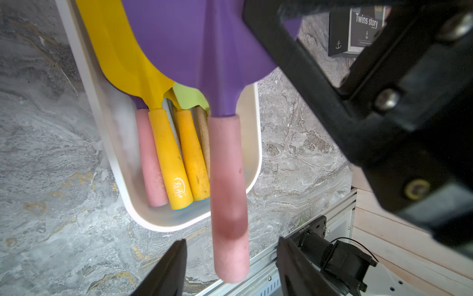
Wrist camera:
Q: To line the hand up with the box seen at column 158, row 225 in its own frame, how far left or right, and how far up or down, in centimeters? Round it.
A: 7 centimeters left, 5 centimeters down
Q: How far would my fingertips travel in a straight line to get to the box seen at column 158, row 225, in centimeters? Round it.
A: 10 centimeters
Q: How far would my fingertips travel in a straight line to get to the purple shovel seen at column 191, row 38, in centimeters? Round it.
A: 10 centimeters
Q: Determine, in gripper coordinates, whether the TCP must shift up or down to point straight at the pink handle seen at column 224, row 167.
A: up
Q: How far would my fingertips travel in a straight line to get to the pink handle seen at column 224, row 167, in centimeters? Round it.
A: 5 centimeters
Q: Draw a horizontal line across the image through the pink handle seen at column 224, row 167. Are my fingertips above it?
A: no
